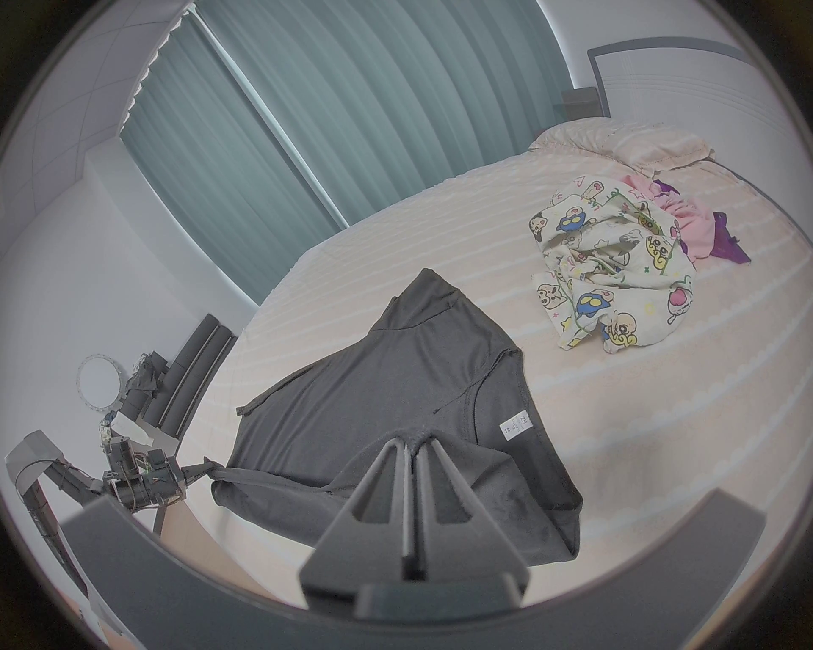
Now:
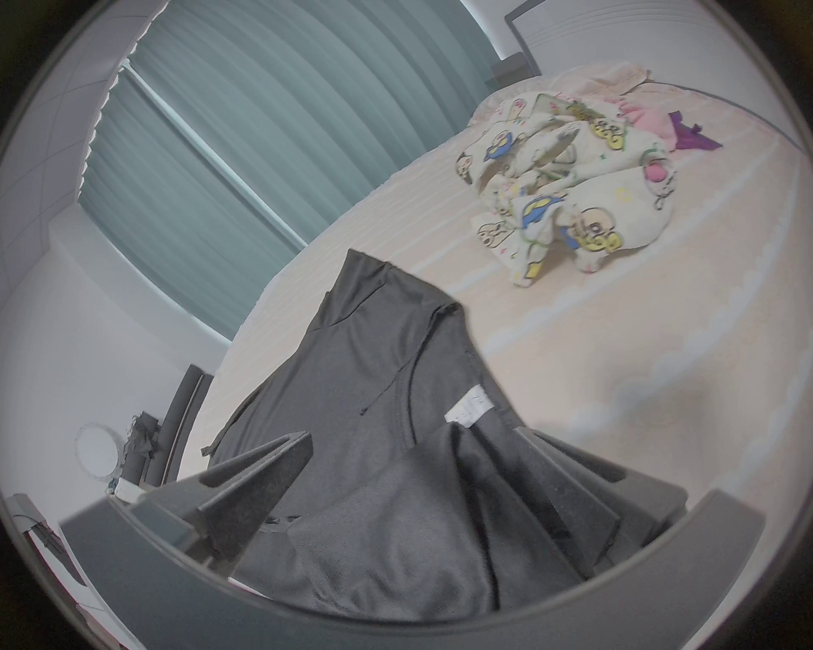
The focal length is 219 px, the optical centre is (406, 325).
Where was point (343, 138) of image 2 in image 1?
[405, 129]
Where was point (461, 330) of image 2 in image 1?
[518, 369]
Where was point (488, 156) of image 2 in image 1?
[560, 227]
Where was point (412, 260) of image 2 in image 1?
[477, 293]
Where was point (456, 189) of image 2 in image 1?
[518, 231]
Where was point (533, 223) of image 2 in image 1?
[585, 316]
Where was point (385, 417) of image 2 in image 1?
[454, 419]
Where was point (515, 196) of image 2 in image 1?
[576, 277]
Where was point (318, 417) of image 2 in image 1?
[389, 407]
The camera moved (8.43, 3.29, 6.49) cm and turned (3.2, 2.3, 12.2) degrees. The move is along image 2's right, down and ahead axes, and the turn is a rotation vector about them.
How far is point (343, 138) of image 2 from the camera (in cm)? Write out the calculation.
Same point in image 1: (405, 129)
Lens distortion: too large to triangulate
Estimated depth ≈ 103.3 cm
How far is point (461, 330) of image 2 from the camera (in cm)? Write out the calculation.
Same point in image 1: (518, 369)
Lens distortion: too large to triangulate
Estimated depth ≈ 17.2 cm
